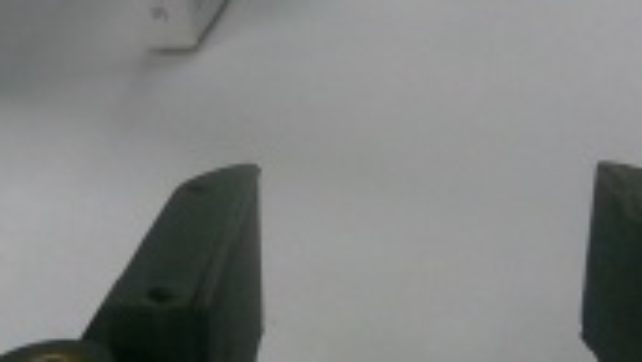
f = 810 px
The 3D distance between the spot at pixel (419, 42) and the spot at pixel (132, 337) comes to 178 millimetres.
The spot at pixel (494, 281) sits 172 millimetres from the camera.
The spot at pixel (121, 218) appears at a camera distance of 204 millimetres.
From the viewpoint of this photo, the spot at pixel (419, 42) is 236 millimetres away.
